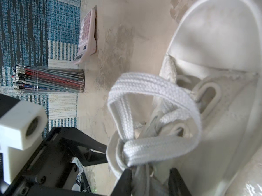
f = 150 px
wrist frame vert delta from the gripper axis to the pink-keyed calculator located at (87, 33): 4.6 centimetres up.
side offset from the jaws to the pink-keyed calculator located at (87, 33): 16.6 centimetres left.
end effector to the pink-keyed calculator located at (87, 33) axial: 37.0 centimetres.
